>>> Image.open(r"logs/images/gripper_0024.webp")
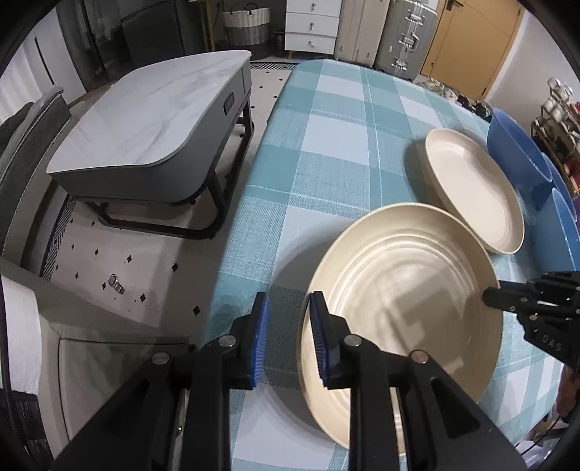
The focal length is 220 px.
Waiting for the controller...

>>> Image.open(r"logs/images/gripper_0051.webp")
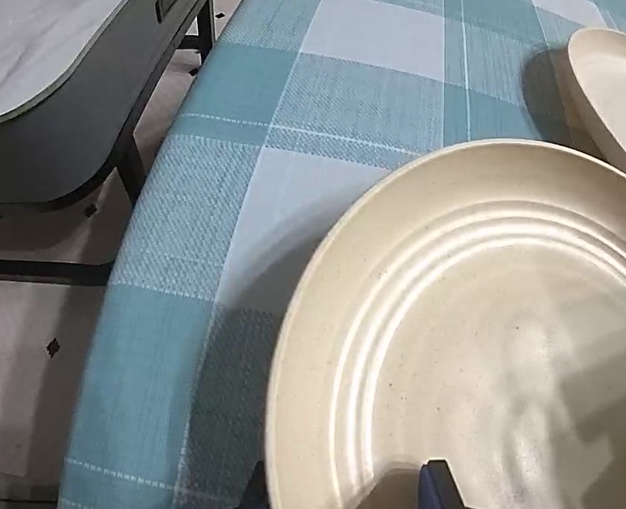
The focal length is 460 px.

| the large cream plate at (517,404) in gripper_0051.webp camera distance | 13.7 centimetres |
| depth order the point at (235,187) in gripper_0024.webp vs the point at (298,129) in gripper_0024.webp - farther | the point at (235,187) in gripper_0024.webp |
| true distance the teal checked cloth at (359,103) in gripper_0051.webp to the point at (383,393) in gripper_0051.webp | 13.5 centimetres |
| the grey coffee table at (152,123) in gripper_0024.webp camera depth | 38.6 centimetres |
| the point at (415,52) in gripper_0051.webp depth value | 23.3 centimetres |
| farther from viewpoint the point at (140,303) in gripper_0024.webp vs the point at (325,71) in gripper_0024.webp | the point at (140,303) in gripper_0024.webp |
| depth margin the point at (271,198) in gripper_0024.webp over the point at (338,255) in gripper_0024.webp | 4.5 centimetres |
